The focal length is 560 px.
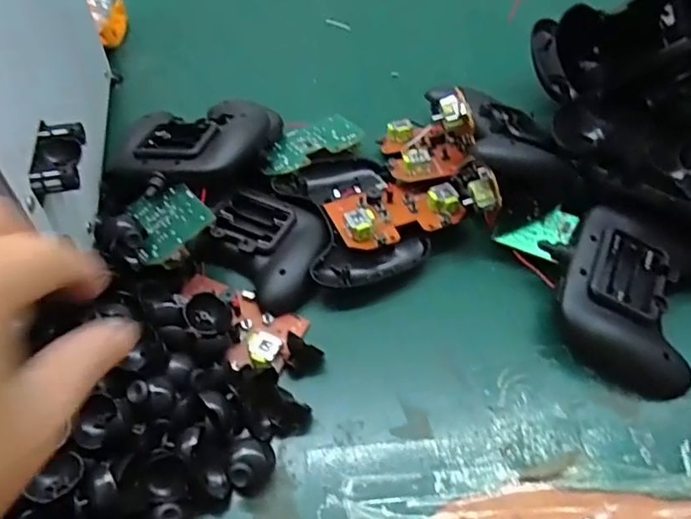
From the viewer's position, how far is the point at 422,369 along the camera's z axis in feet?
1.180

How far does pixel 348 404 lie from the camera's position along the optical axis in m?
0.342

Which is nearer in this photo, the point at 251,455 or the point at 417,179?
the point at 251,455

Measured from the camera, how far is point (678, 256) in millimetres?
378

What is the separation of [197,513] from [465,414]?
163 millimetres

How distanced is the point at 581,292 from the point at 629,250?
0.053 m

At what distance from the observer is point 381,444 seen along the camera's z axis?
0.327 m

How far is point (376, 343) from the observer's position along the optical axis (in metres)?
0.371

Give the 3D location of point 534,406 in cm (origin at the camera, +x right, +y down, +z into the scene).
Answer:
(11.2, 8.8, 34.4)

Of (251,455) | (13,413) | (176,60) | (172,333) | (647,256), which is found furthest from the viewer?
(176,60)

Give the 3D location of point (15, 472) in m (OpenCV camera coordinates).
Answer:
(-0.076, 0.049, 0.125)

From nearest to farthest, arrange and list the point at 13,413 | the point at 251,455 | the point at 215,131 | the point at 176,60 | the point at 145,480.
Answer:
1. the point at 13,413
2. the point at 145,480
3. the point at 251,455
4. the point at 215,131
5. the point at 176,60

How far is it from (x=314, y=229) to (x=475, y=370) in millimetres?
146

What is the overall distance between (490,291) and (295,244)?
0.140 m

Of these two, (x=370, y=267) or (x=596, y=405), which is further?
(x=370, y=267)

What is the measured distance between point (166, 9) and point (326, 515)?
587mm

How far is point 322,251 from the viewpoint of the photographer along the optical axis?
0.389 m

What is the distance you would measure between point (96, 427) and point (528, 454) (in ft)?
0.784

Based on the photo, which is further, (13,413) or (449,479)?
(449,479)

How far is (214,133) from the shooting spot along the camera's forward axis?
0.424 metres

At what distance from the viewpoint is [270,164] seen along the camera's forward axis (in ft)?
1.452

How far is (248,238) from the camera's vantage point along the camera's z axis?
39.8 cm

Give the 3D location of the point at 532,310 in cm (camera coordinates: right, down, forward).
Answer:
(12.5, 3.4, 38.8)
